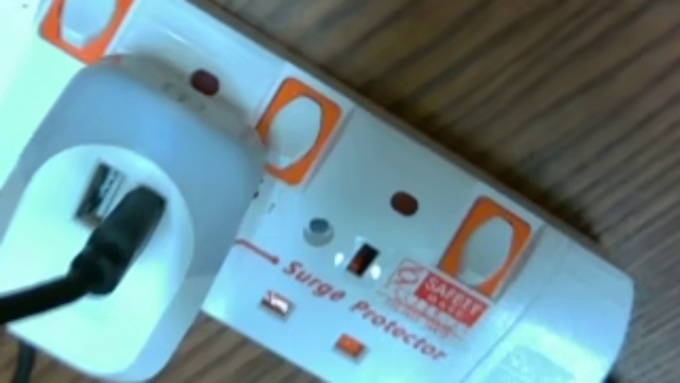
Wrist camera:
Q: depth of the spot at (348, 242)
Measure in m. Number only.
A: 0.17
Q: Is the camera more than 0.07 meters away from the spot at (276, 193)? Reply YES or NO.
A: YES
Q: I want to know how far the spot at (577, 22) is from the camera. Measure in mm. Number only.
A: 181
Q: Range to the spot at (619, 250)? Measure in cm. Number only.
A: 20
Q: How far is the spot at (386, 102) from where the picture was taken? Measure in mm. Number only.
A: 186
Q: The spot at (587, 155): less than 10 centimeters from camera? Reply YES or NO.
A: NO
